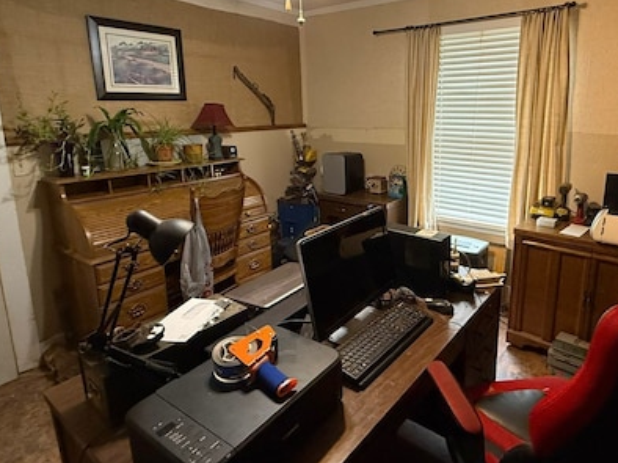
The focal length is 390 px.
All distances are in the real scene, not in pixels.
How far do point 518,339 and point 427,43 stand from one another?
2.32 metres

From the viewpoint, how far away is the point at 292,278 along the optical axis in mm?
1864

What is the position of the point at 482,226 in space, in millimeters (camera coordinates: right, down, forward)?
(1427, -45, 3042)

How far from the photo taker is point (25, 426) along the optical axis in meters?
2.41

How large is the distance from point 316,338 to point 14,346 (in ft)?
7.54

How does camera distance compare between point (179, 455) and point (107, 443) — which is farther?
point (107, 443)

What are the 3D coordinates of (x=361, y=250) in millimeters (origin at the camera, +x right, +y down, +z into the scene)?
(212, 64, 1498)

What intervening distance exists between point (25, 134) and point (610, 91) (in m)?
3.62

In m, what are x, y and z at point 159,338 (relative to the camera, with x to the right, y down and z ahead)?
(-0.42, 0.30, 1.28)

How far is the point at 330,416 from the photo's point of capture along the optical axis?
110 cm

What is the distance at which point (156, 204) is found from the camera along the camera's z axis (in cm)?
275

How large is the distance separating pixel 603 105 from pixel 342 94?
2.20 m

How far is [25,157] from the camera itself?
8.52 ft

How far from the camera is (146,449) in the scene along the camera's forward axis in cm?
93

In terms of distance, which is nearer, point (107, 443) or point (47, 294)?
point (107, 443)

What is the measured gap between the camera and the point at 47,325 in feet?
9.49

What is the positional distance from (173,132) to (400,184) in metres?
1.86

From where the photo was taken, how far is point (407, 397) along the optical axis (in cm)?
119

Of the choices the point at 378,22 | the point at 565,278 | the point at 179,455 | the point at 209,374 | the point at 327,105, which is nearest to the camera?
the point at 179,455

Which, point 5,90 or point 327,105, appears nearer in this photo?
point 5,90

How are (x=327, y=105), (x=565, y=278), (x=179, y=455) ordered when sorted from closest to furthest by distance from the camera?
(x=179, y=455), (x=565, y=278), (x=327, y=105)

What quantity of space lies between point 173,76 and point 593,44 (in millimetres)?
2987

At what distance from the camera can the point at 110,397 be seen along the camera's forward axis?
118cm
